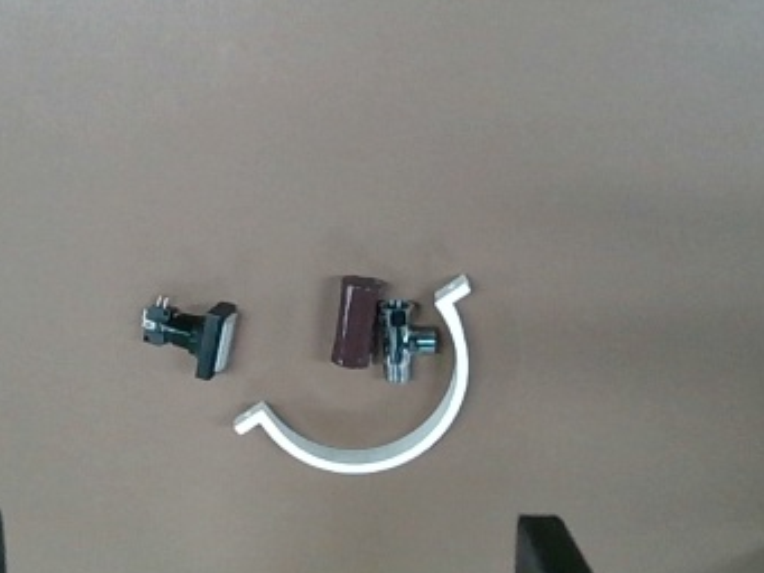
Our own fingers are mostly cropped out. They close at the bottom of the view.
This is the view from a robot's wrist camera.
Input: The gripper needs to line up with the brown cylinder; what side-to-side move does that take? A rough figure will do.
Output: 38 mm to the right.
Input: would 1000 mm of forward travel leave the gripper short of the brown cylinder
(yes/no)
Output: No.
